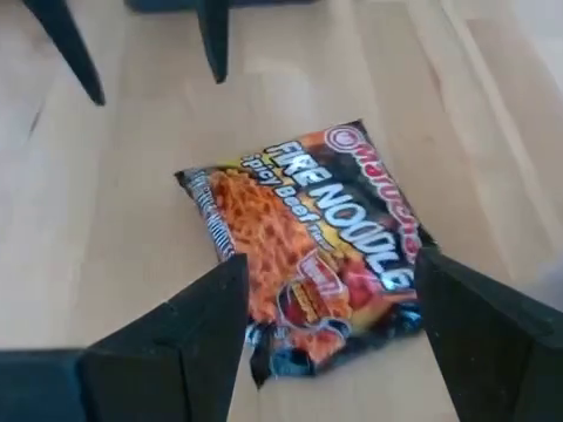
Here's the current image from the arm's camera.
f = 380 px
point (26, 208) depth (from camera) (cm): 23
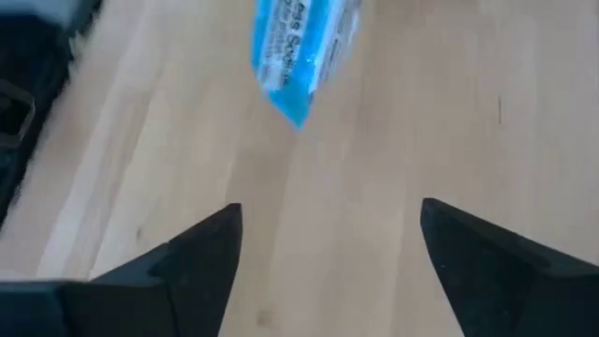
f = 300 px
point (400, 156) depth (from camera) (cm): 24
